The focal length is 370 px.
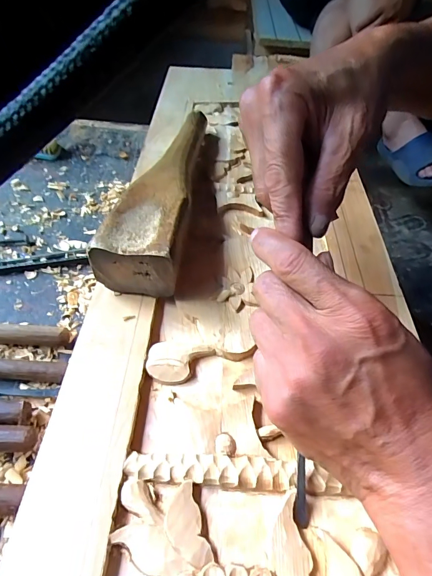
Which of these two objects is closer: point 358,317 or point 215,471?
point 358,317

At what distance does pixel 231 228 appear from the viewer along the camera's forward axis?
35.9 cm

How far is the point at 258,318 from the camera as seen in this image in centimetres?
22.0

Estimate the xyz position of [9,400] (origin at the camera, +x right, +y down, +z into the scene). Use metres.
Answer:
(-0.158, 0.085, 0.279)

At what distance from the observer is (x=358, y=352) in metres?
0.173

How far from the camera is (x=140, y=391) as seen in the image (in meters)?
0.250

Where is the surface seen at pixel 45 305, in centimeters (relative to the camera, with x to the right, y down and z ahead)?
(-16.3, 1.6, 34.9)

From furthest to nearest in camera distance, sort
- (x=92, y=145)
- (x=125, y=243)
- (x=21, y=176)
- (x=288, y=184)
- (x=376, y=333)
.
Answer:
(x=92, y=145)
(x=21, y=176)
(x=125, y=243)
(x=288, y=184)
(x=376, y=333)

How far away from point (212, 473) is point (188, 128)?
1.164 ft

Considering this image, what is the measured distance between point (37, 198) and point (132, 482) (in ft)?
1.199

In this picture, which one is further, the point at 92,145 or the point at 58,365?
the point at 92,145

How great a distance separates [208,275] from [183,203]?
0.207 ft

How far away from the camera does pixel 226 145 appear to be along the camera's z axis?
455 millimetres

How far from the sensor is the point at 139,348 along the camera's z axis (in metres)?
0.263

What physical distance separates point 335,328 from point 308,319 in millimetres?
15

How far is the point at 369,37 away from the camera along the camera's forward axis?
24.0 centimetres

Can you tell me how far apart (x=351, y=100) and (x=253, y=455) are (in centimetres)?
21.8

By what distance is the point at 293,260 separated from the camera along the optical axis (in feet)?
0.635

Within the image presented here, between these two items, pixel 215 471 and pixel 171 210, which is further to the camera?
pixel 171 210

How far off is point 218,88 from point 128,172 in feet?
0.665

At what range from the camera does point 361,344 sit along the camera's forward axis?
17.3cm

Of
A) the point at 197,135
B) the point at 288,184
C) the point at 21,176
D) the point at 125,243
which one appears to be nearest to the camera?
the point at 288,184

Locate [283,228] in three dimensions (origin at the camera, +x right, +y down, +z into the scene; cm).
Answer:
(4.0, -3.5, 21.7)
